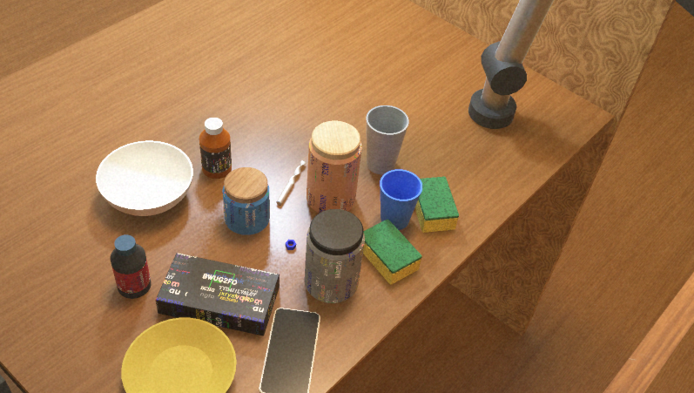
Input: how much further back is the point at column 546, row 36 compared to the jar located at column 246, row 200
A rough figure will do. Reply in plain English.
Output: 35 centimetres, approximately.
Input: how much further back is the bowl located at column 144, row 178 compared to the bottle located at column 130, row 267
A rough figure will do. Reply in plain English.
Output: 22 centimetres, approximately.
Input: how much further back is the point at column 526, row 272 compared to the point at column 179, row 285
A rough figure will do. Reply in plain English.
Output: 85 centimetres, approximately.
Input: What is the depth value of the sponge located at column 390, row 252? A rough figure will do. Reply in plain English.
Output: Depth: 127 centimetres.
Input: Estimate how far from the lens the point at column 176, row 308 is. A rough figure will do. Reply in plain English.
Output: The camera is 118 centimetres from the point at column 176, row 308.
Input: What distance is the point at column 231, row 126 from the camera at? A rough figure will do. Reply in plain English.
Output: Roughly 149 centimetres.
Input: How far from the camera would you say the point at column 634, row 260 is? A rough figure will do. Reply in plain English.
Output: About 242 centimetres.
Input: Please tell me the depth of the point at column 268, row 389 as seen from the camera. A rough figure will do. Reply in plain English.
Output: It's about 112 centimetres away.
